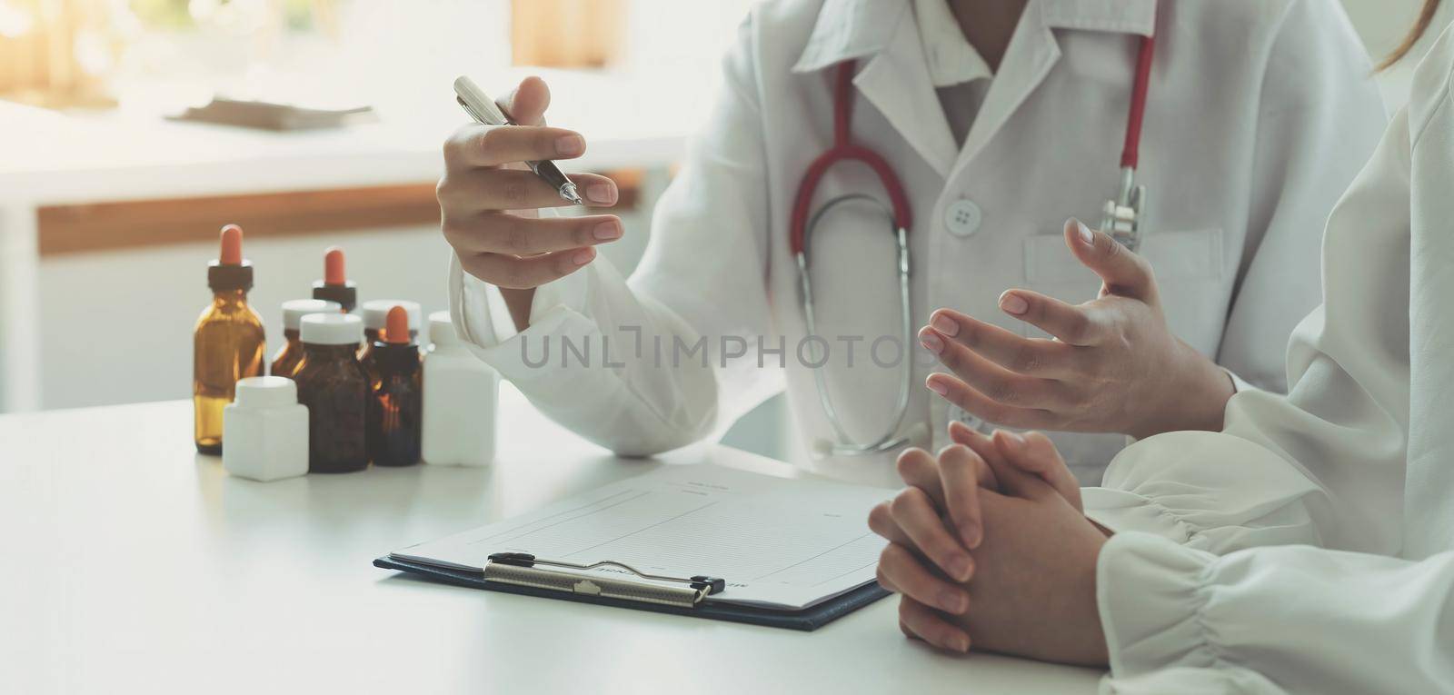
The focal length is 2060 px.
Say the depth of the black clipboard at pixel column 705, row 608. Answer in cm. 101.6 cm
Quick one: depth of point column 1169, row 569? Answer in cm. 92.2 cm
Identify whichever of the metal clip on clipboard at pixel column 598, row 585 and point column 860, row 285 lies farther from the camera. point column 860, row 285
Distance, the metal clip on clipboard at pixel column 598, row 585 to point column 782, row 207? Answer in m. 0.534 m
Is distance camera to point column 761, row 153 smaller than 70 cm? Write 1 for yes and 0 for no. 0
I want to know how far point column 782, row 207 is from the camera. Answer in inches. 59.3 in
